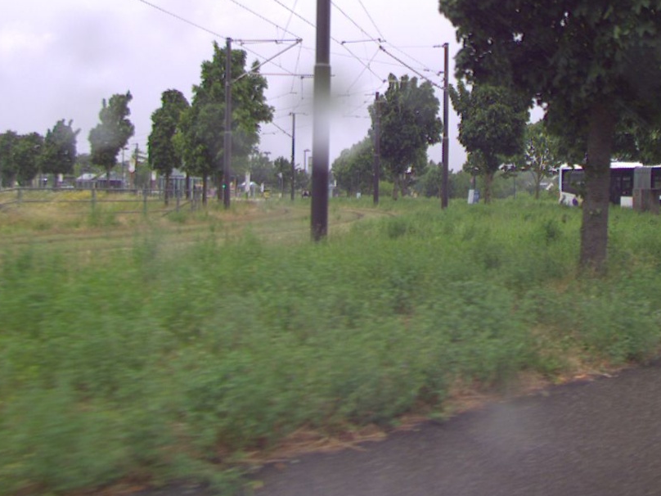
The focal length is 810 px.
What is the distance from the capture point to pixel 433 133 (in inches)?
2261

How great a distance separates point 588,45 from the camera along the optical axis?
8323 millimetres

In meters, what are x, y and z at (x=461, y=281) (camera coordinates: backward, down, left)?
(-6.93, 0.27, -1.12)

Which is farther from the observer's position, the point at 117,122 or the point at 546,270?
the point at 117,122

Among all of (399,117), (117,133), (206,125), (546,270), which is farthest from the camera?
(117,133)

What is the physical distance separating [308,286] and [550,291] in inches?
87.7

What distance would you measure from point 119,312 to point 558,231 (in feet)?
34.4

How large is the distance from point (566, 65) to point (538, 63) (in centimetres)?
50

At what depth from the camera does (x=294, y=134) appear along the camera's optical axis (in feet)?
217

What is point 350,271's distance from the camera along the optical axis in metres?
8.53

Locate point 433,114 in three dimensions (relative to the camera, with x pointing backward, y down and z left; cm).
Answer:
(-5673, -905, -733)

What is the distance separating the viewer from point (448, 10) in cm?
838

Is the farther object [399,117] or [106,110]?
[106,110]

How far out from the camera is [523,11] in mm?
8764

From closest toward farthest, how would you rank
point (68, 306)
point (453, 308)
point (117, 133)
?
point (68, 306) < point (453, 308) < point (117, 133)

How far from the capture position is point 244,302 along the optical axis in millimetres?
6583

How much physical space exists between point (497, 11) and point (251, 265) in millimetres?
3909

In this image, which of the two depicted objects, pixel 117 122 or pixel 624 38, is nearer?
pixel 624 38

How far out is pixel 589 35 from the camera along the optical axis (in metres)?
8.29

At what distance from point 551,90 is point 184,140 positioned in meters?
34.3

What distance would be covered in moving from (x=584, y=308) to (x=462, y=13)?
12.4ft

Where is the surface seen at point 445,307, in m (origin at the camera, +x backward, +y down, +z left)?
(-7.46, 0.52, -1.06)

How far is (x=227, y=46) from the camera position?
40999 mm
